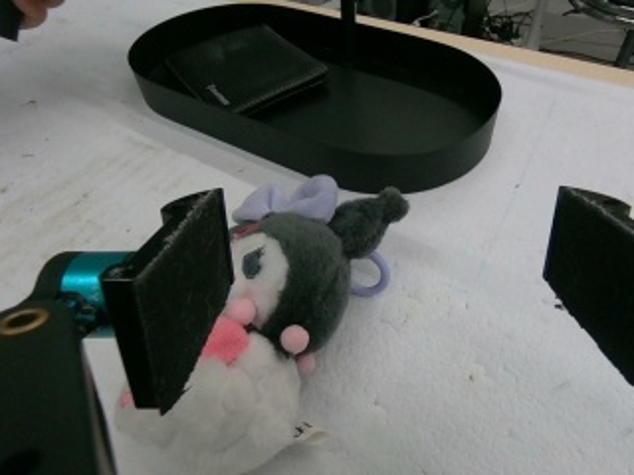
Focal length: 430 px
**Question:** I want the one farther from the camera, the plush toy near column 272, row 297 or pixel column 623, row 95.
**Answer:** As for the plush toy near column 272, row 297 and pixel column 623, row 95, the farther away is pixel column 623, row 95.

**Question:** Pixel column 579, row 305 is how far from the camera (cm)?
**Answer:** The z-distance from the camera to pixel column 579, row 305 is 9 centimeters.

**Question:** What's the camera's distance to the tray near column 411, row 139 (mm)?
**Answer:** The camera is separated from the tray near column 411, row 139 by 292 millimeters.

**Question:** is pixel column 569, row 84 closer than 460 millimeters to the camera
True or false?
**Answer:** True.

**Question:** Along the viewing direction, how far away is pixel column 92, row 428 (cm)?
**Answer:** In camera coordinates, pixel column 92, row 428 has a depth of 5 centimeters.

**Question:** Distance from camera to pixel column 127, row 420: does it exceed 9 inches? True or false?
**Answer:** False.

